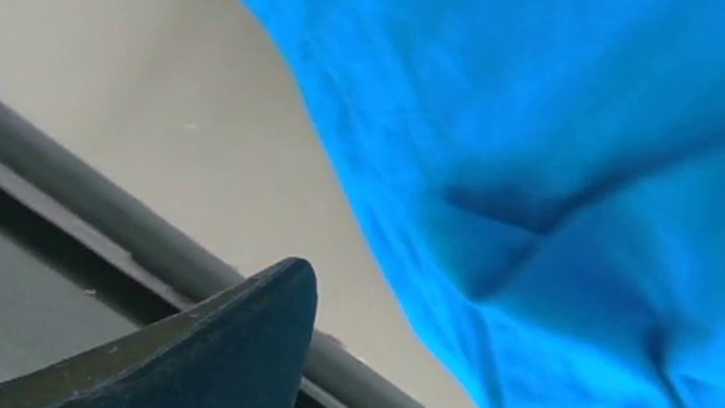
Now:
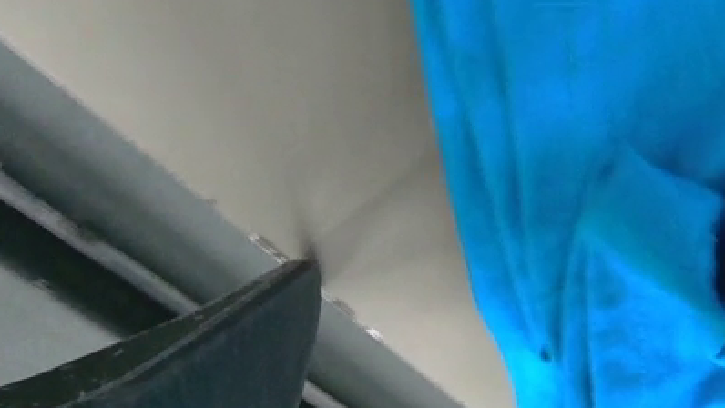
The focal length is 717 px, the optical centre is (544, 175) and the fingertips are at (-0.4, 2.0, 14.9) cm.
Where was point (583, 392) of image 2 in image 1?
[495, 400]
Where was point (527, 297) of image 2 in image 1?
[444, 324]
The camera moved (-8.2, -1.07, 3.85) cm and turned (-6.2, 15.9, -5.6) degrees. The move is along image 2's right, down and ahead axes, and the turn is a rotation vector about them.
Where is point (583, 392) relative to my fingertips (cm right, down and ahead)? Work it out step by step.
Match in image 1: (495, 400)
Lens distortion: small
With the camera's turn undone = (495, 400) rotated by (6.2, -15.9, 5.6) degrees = (271, 312)
Shift in x = 271 − 583 = -312 px
Pixels from centre = 271 − 544 = -273 px
Depth = (focal length × move right − pixels from centre × move ahead) / shift = (717 × (-8.2) − (-273) × 3.85) / (-312) = (-5879.4 − (-1051.05)) / (-312) = -4828.35 / (-312) = 15.5 cm
Right of the camera = (x − centre x) × depth / focal length = (583 − 544) × 15.5 / 717 = 0.8 cm
Down from the camera = (y − centre y) × depth / focal length = (392 − 175) × 15.5 / 717 = 4.7 cm
From the fingertips = (right, down, depth) − fingertips = (0.8, 4.7, 15.5) − (-0.4, 2.0, 14.9) = (1.2, 2.7, 0.6) cm
Is that point where the fingertips would close? no
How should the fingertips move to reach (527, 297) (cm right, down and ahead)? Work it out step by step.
Match in image 1: (444, 324)
Lens distortion: small
With the camera's turn undone = (444, 324) rotated by (6.2, -15.9, 5.6) degrees = (219, 232)
Shift in x = 219 − 527 = -308 px
Pixels from centre = 219 − 544 = -325 px
Depth = (focal length × move right − pixels from centre × move ahead) / shift = (717 × (-8.2) − (-325) × 3.85) / (-308) = (-5879.4 − (-1251.25)) / (-308) = -4628.15 / (-308) = 15.0 cm
Right of the camera = (x − centre x) × depth / focal length = (527 − 544) × 15.0 / 717 = -0.4 cm
Down from the camera = (y − centre y) × depth / focal length = (297 − 175) × 15.0 / 717 = 2.6 cm
From the fingertips = (right, down, depth) − fingertips = (-0.4, 2.6, 15.0) − (-0.4, 2.0, 14.9) = (0.0, 0.6, 0.1) cm
Is that point where the fingertips would close? yes
